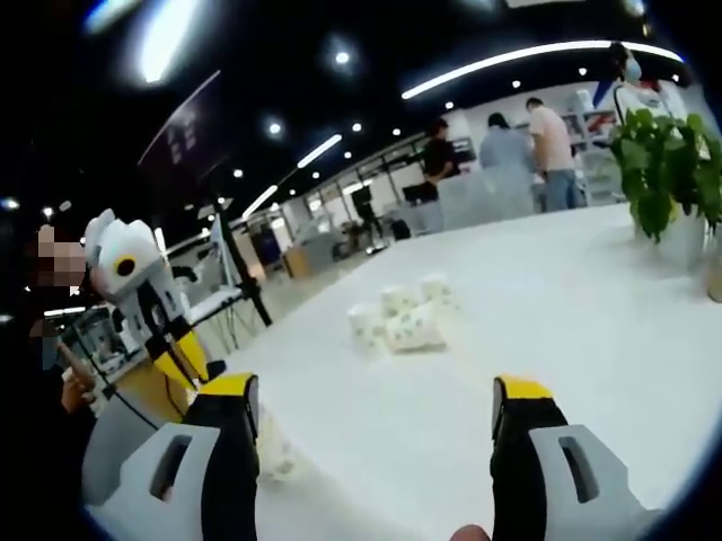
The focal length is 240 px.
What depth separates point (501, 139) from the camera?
67.85 inches

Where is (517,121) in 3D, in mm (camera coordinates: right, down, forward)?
(2841, -3016, 3362)

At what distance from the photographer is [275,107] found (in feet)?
9.010

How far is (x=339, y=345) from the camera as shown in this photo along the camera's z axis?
1.542 ft

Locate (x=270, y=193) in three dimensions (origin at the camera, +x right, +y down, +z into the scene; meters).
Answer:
(-2.557, -2.008, 5.334)

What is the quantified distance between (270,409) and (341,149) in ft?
19.395

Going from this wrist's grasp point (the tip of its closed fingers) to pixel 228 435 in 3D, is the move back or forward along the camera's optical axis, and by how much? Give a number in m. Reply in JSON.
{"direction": "back", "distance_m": 0.076}

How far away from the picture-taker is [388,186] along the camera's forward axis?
5.732 meters

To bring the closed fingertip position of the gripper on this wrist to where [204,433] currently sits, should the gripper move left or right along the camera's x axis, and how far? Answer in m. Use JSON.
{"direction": "left", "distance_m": 0.062}

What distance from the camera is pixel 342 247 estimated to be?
5.783 meters

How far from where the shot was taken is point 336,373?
0.375m

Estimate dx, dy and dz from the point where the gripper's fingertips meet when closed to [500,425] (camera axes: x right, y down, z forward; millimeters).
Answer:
(39, 5, -57)

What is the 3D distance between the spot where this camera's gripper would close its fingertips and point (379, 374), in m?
0.232

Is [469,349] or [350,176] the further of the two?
[350,176]

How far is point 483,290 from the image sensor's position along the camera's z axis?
0.464 m

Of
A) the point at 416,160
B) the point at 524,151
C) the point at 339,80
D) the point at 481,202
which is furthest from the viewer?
the point at 416,160

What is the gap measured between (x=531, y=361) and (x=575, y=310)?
0.432 feet

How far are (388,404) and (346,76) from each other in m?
3.861

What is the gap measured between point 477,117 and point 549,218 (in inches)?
179.45

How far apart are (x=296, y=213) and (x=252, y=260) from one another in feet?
5.301

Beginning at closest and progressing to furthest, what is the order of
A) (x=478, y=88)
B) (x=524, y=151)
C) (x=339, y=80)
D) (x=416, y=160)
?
(x=524, y=151) < (x=339, y=80) < (x=478, y=88) < (x=416, y=160)

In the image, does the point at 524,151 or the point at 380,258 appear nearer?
the point at 380,258

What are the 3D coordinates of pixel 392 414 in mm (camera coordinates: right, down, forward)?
(23, 170, 254)

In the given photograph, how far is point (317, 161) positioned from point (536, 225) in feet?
18.866

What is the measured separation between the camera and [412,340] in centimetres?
34.7

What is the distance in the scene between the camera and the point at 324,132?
406.7 centimetres

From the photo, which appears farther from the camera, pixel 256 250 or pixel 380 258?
pixel 256 250
